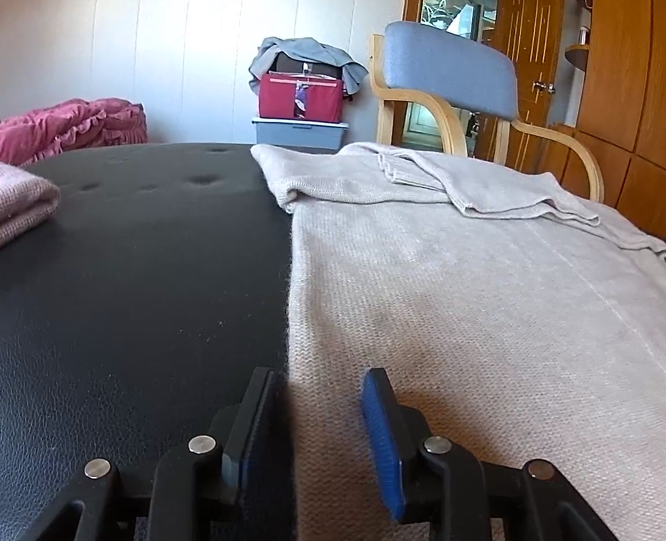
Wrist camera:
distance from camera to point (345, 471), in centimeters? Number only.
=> 9.8
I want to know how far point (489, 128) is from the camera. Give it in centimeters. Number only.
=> 253.8
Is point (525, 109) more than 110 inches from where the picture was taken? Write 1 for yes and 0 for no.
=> 0
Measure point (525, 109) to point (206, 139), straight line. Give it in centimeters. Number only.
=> 225.4
